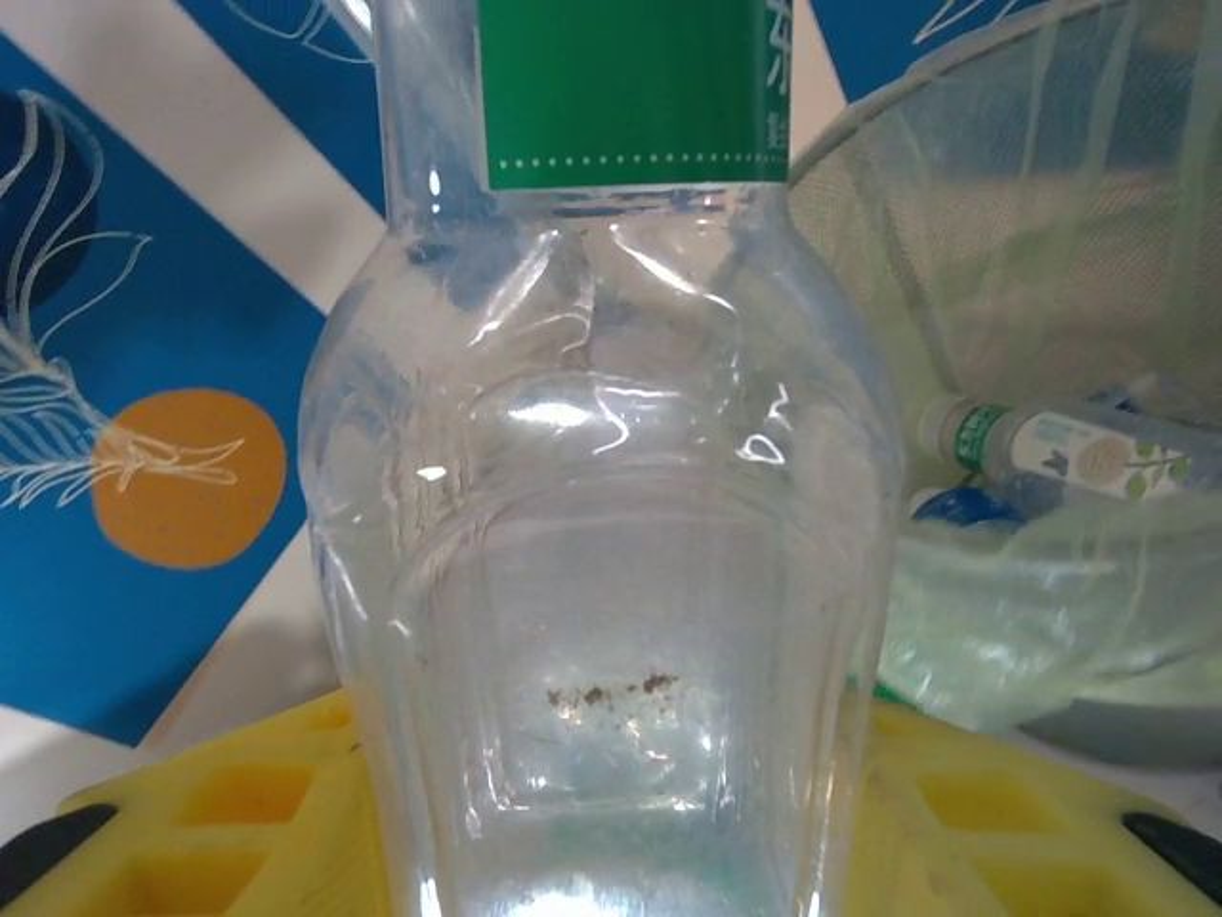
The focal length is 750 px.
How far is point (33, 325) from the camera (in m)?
0.55
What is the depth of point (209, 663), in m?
0.69
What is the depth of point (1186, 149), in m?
0.32
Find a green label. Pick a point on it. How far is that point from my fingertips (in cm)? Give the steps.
Where the fingertips would meet: pixel (618, 727), depth: about 9.4 cm
Green label: pixel (978, 421), depth: about 41.8 cm
Ahead = object depth - fingertip depth = 41.8 - 9.4 = 32.4 cm
Right of the fingertips: about 20.7 cm
Down from the fingertips: about -5.5 cm
Total distance = sqrt(ahead^2 + right^2 + down^2) = sqrt(32.4^2 + 20.7^2 + (-5.5)^2) = 38.8 cm
